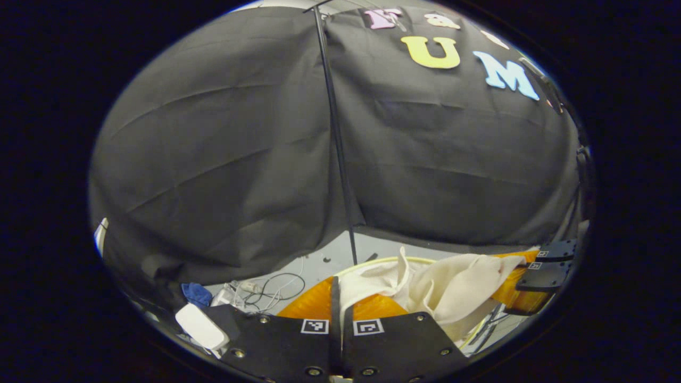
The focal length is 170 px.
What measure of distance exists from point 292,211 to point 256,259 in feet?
1.211

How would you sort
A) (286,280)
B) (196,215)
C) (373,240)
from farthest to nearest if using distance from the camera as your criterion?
(373,240), (286,280), (196,215)

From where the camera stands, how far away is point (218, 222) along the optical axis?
59.3cm

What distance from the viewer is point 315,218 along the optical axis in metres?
0.900

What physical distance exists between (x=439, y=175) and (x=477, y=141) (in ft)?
0.875

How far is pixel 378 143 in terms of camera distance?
77.7cm

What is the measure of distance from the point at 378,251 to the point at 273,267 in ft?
1.936

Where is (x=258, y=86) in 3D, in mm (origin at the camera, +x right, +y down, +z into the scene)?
(-350, -520, 530)

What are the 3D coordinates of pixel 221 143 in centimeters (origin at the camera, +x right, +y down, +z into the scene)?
(-45.7, -21.8, 51.1)

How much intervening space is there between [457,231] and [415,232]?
24.9 centimetres

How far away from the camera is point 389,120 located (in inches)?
27.39

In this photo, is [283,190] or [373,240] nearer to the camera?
[283,190]

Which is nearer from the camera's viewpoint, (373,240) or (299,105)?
(299,105)

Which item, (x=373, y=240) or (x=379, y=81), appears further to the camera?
(x=373, y=240)

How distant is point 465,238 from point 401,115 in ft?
2.639

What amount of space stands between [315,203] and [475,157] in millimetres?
822

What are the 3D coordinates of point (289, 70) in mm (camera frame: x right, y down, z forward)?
(-248, -679, 589)

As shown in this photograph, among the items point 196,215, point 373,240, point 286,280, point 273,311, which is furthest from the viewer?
point 373,240

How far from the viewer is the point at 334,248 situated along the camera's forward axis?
0.930m

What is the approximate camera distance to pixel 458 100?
19.21 inches

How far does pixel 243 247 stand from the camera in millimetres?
710

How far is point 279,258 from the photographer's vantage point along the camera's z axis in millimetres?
832

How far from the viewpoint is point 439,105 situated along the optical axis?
1.795 feet
